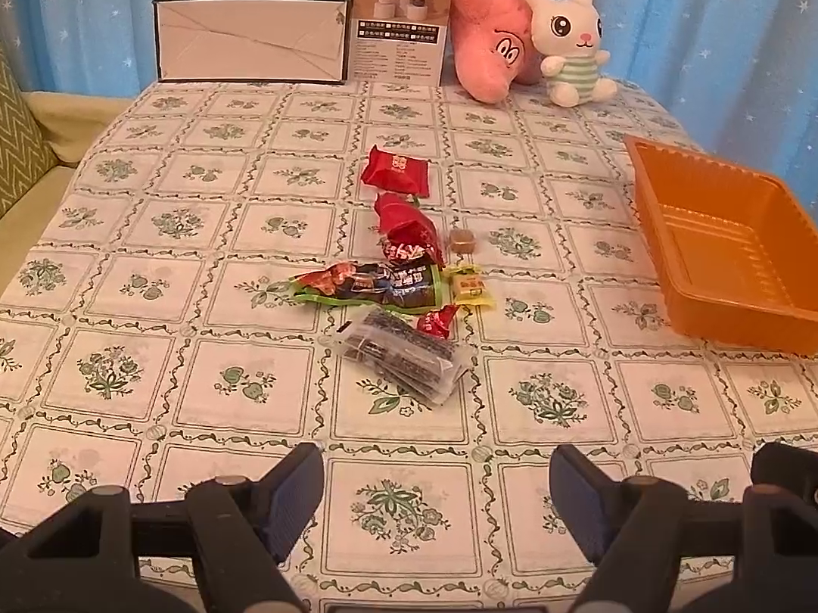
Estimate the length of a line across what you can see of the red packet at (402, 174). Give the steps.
Actual size: about 6.3 cm
Endpoints: (366, 164), (428, 182)
Apparent size = sqrt((428 - 366)^2 + (182 - 164)^2) = 65 px
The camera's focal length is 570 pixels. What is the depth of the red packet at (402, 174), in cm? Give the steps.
Distance = focal length * actual size / apparent size = 570 * 6.3 / 65 = 55.2 cm
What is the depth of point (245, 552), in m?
0.073
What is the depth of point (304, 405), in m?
0.348
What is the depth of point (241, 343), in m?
0.377
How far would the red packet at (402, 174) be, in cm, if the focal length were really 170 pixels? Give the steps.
Distance = focal length * actual size / apparent size = 170 * 6.3 / 65 = 16.5 cm
